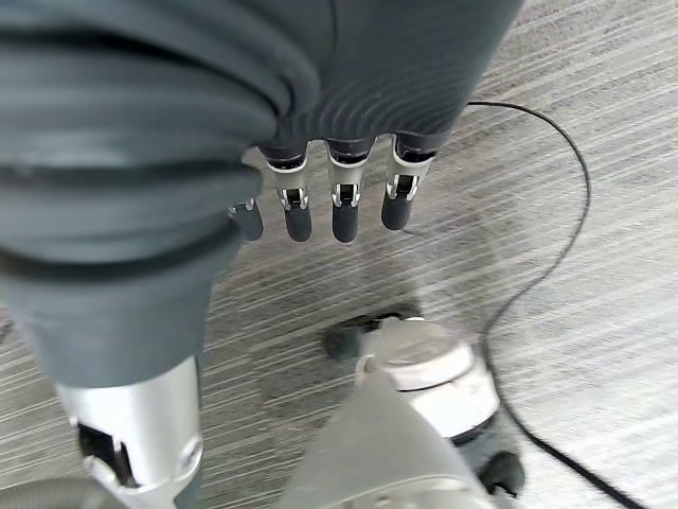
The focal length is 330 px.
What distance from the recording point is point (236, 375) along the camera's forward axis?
25.11 inches

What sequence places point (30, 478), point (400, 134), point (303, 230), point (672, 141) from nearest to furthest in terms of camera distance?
point (400, 134) → point (303, 230) → point (672, 141) → point (30, 478)

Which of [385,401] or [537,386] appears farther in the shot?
[537,386]

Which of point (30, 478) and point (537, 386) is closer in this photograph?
point (537, 386)

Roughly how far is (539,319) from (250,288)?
503 millimetres

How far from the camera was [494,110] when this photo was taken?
553 mm

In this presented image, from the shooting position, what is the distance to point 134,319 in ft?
0.168

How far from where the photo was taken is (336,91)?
7.6cm

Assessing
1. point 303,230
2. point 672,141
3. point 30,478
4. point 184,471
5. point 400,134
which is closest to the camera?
point 184,471

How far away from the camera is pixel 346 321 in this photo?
0.603 m

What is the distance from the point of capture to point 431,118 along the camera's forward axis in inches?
3.66

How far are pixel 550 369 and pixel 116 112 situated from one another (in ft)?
2.211

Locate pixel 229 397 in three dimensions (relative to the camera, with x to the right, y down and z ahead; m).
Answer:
(-0.180, 0.241, 0.641)

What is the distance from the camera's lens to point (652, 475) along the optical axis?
527mm

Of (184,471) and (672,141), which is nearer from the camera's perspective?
(184,471)

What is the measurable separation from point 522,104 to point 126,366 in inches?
26.46

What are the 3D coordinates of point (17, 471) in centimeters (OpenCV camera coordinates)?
(-65.9, 43.2, 70.8)

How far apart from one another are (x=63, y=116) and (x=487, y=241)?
60.6 centimetres

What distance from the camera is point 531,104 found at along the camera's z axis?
0.543m

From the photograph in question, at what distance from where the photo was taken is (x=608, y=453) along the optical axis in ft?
1.767

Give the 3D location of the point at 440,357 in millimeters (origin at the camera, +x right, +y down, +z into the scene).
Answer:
(95, 70, 271)

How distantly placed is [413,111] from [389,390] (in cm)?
19.8

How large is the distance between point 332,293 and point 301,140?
517 mm
